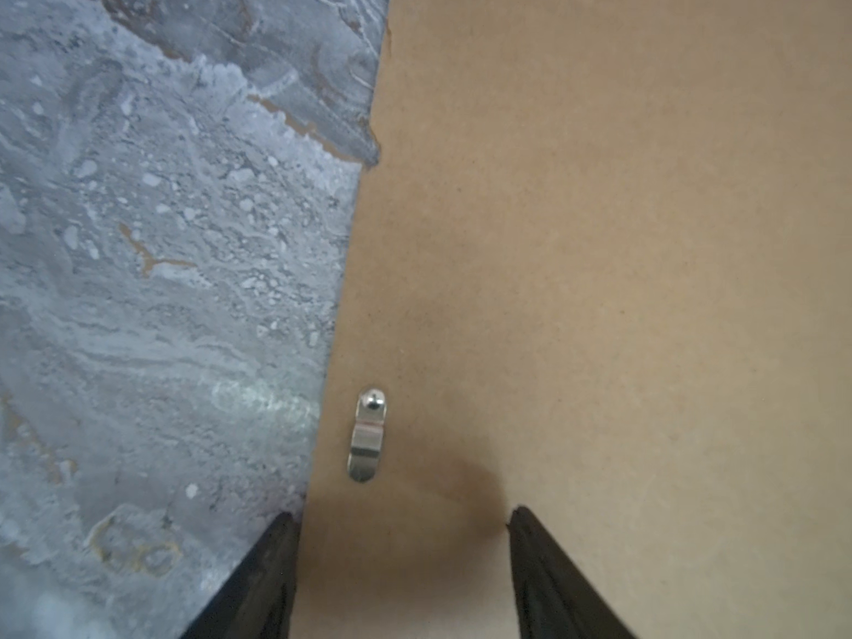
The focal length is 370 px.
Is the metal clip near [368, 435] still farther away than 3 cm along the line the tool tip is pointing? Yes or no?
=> No.
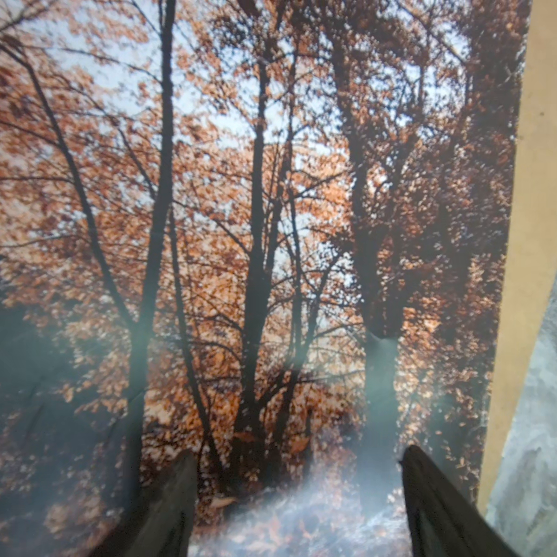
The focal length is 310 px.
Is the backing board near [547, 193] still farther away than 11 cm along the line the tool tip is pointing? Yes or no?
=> No.
